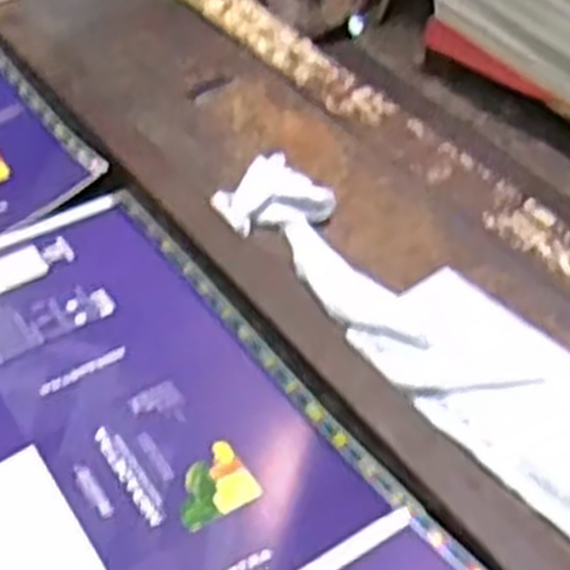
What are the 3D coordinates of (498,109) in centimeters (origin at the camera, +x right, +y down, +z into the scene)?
(48.2, -39.7, 235.3)

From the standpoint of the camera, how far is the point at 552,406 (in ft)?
2.405

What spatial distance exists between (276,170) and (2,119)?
1.048 feet

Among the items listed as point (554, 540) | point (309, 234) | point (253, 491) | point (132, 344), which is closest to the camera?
point (554, 540)

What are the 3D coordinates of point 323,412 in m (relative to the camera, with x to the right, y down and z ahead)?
(0.027, 0.092, 0.743)

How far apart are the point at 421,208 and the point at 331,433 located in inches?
10.41

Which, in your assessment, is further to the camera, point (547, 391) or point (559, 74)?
point (559, 74)

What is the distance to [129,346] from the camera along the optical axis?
0.799 meters

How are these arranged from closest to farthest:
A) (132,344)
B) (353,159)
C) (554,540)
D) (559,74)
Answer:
(554,540), (132,344), (353,159), (559,74)

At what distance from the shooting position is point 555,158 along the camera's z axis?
2.233 m

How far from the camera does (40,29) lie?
1.148 metres

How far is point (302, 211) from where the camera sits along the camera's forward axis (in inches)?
35.27

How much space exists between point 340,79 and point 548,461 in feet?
1.637

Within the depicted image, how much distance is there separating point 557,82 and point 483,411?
1.575 metres

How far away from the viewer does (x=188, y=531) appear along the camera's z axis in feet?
2.222

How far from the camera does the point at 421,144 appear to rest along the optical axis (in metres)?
0.976

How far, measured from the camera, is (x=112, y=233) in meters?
0.901

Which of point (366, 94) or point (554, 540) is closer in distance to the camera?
point (554, 540)

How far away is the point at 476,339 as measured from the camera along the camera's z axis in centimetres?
78.0

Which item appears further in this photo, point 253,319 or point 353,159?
point 353,159

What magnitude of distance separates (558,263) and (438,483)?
0.266 meters

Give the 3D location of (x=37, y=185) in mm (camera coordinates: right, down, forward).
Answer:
(-232, -93, 961)

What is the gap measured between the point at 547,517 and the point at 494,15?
1.766m
